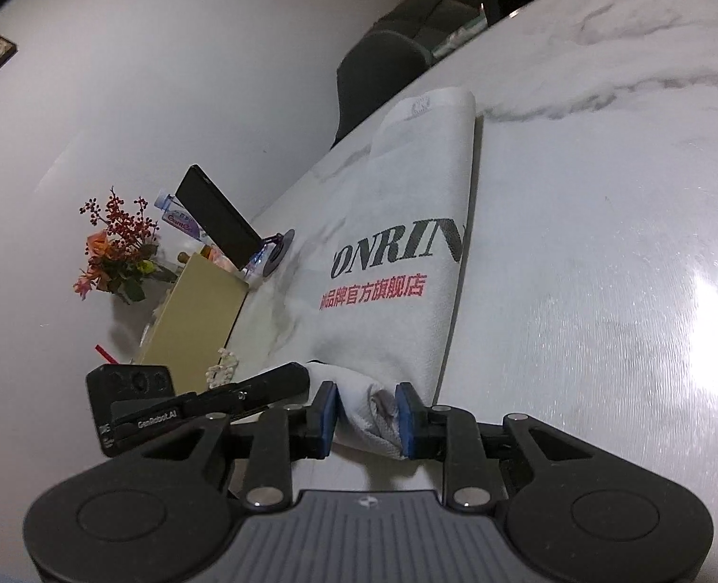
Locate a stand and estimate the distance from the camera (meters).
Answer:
(222, 218), 0.480 meters

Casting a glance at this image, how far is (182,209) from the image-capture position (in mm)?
546

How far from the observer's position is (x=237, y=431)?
90mm

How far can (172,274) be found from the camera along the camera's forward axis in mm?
798

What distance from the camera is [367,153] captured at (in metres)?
0.456

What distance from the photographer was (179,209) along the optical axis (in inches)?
21.44

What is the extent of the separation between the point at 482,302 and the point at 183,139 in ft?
3.579

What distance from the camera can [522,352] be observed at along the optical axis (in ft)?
0.442

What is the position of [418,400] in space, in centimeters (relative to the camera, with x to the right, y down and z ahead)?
(2.1, 3.8, 11.8)

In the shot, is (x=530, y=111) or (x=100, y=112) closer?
(x=530, y=111)

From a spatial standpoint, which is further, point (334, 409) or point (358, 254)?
point (358, 254)

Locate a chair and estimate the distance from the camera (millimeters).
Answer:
(378, 72), 1050 millimeters

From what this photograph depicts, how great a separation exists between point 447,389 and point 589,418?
72mm

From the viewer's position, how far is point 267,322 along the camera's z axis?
1.385 feet

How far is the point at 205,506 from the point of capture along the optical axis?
0.048 metres

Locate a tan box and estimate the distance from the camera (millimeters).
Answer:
(194, 308), 515 millimeters

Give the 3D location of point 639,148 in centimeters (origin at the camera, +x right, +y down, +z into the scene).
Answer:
(13.6, -7.3, 12.1)

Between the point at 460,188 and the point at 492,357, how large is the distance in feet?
0.369

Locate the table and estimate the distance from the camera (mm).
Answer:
(601, 265), 120 mm

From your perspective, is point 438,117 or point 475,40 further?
point 475,40

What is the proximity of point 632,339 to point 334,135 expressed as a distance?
133.2cm
